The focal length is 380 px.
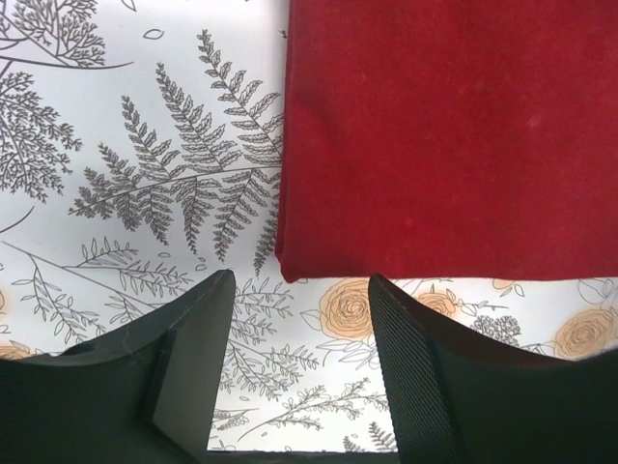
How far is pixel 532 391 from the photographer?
0.153 ft

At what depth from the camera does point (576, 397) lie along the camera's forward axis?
4.2 cm

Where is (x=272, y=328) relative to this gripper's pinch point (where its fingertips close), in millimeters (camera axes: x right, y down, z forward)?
(-13, 29, 44)

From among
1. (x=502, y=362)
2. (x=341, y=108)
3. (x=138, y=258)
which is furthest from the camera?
(x=138, y=258)

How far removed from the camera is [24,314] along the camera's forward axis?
173mm

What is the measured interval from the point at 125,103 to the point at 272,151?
5.8 cm

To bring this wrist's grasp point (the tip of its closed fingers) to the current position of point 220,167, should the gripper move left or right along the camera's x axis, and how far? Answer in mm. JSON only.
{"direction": "left", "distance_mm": 31}

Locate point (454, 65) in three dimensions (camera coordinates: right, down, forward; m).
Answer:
(0.055, -0.061, 0.135)

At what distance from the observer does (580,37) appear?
0.136 meters

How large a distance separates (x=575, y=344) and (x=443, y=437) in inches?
8.29

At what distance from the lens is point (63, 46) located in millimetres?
129

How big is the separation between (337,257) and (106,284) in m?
0.105

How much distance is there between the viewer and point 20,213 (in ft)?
0.499

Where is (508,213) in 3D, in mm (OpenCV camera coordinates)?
(92, -10, 166)

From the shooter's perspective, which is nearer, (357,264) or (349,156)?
(349,156)

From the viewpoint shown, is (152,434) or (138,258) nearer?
(152,434)

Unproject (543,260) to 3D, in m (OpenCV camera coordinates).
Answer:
(0.117, 0.012, 0.181)

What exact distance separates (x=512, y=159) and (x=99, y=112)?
162mm

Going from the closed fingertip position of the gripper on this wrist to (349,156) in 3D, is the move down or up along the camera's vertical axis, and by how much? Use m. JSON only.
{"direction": "up", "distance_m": 0.049}

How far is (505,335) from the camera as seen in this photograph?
0.710 ft

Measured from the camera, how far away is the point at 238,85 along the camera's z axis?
0.141 metres

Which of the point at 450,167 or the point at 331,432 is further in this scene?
the point at 331,432

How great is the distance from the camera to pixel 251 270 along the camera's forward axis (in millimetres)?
177

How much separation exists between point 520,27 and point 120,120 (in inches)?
5.88

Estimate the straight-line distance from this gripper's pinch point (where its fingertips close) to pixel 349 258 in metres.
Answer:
0.032

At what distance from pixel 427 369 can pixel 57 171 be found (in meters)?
0.149

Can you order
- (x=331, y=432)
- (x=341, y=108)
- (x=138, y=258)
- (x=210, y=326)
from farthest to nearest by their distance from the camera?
(x=331, y=432) > (x=138, y=258) > (x=341, y=108) > (x=210, y=326)
